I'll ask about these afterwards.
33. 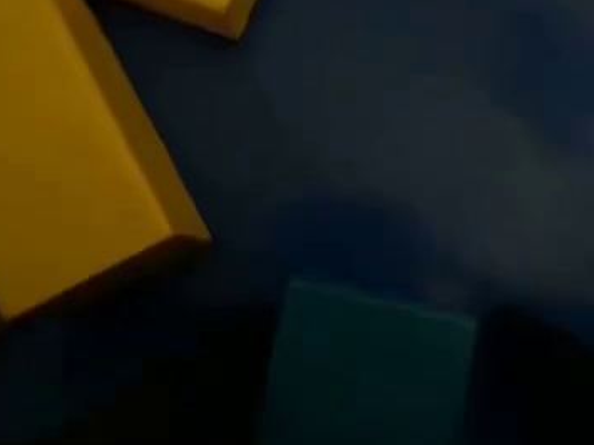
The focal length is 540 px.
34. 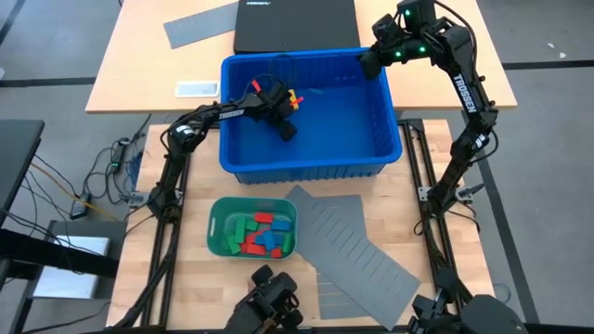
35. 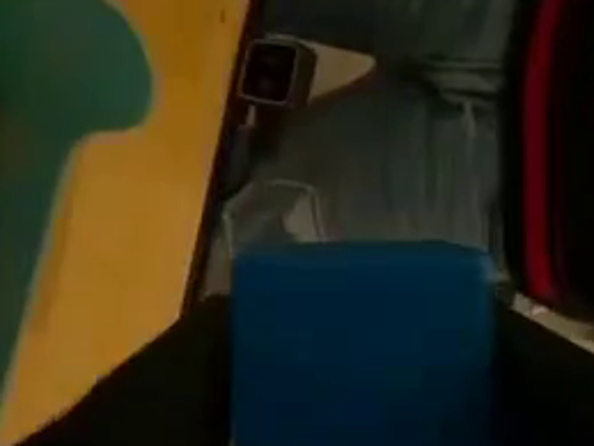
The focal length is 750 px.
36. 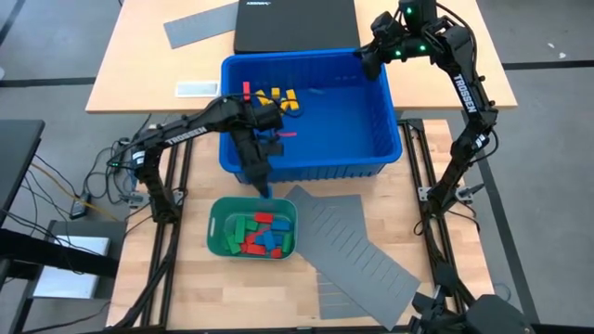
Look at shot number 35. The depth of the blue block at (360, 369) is 90 mm.
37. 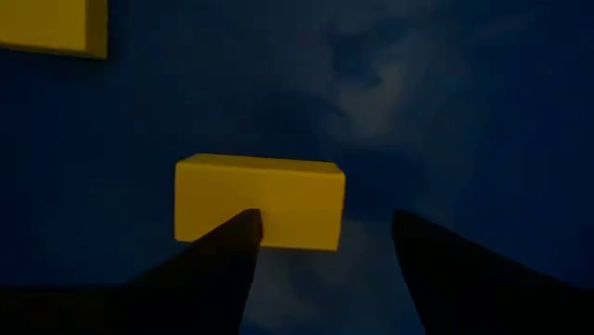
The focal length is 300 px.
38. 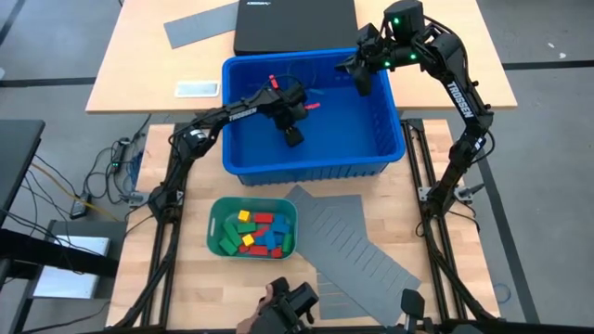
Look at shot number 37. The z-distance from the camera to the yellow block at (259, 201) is 111 mm.
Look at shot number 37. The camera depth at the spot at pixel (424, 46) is 132 mm.
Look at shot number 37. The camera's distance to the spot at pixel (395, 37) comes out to 131 mm.
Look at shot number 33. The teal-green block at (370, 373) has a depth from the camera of 93 mm.
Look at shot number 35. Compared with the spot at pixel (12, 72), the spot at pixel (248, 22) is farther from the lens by 210 mm.
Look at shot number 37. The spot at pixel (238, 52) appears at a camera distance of 131 mm.
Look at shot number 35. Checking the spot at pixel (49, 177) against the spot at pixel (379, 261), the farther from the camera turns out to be the spot at pixel (49, 177).
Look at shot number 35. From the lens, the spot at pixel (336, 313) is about 90 mm away.
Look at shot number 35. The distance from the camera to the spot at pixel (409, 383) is 90 mm.
